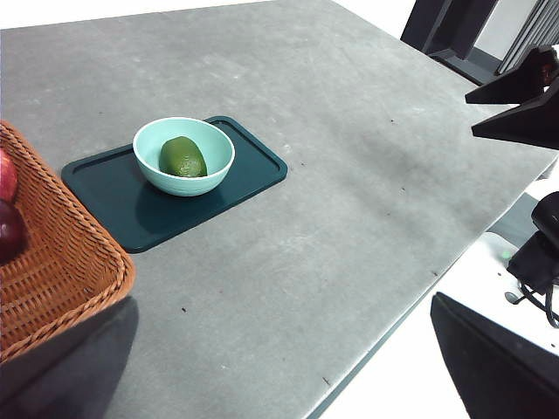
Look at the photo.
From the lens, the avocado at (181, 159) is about 49.8cm away.
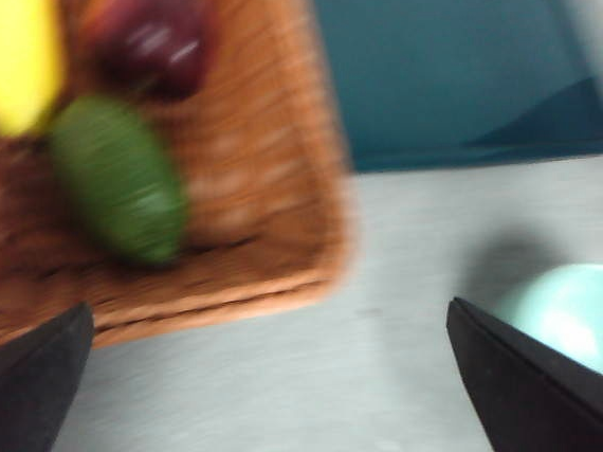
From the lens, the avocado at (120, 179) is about 22.1cm away.
